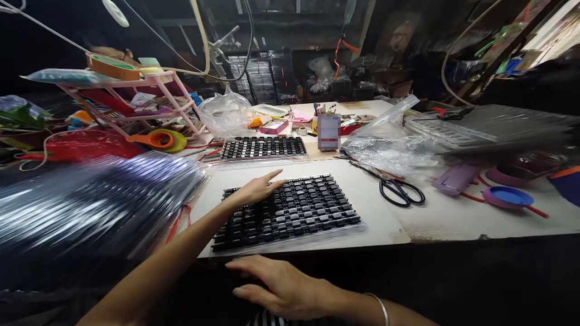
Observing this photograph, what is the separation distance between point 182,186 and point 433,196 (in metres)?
0.676

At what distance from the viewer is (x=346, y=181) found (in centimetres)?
43.4

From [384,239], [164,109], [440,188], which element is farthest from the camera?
[164,109]

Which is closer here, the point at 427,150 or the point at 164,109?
the point at 427,150

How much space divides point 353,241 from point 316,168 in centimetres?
27.5

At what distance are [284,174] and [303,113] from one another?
1.796 ft

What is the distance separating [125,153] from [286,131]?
2.253 ft

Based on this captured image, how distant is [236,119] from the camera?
613 mm

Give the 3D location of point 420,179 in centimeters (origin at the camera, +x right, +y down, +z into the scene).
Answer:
(38.4, 7.1, 43.5)

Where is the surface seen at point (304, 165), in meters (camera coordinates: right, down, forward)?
(0.031, 0.018, 0.497)

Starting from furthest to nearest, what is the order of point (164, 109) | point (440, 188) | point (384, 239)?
point (164, 109) > point (440, 188) > point (384, 239)

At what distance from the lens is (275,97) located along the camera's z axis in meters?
2.457

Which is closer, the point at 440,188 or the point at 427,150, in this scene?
the point at 440,188

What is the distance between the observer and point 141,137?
556mm

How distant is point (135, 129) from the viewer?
0.654 meters

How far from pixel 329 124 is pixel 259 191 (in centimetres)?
38.7

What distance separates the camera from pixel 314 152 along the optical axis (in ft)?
1.825

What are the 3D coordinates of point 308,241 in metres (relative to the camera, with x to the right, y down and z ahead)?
(0.026, 0.217, 0.291)

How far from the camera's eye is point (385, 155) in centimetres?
47.3

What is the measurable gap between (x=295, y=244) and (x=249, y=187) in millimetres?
180

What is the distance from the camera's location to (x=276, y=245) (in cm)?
28.4

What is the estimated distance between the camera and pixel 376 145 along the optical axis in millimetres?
515

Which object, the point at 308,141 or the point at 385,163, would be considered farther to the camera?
the point at 308,141
